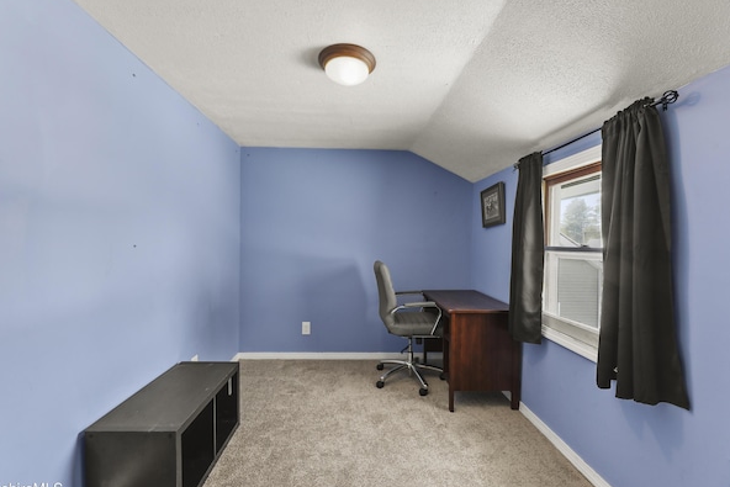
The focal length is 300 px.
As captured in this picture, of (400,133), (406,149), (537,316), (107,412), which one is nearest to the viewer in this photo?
(107,412)

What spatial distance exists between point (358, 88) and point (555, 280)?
200 cm

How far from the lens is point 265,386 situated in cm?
274

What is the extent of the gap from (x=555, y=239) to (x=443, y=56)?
1.54 meters

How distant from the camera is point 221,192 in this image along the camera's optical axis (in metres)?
2.93

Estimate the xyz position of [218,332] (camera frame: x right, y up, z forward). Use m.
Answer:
(-1.38, -0.84, 2.84)

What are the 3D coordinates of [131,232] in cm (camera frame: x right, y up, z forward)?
(-129, 6, 167)

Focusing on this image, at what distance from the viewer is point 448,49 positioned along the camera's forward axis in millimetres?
1635

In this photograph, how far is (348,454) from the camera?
1.86 m

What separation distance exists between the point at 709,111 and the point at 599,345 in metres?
1.06

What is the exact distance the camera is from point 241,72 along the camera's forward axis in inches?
75.0

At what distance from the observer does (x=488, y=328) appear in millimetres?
2384

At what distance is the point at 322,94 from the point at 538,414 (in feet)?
9.14

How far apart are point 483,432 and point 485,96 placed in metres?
2.26

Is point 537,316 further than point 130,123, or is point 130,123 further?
point 537,316

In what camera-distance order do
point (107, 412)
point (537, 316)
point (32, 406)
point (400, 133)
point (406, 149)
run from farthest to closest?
point (406, 149) > point (400, 133) > point (537, 316) > point (107, 412) > point (32, 406)

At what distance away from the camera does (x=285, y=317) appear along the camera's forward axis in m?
3.42

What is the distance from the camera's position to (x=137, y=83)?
1.73 m

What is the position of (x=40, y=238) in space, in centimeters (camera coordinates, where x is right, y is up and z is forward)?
(-124, 2, 116)

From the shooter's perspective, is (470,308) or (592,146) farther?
(470,308)

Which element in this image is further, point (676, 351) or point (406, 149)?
point (406, 149)

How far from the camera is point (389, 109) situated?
7.89 ft

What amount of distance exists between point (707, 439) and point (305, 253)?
3.09m
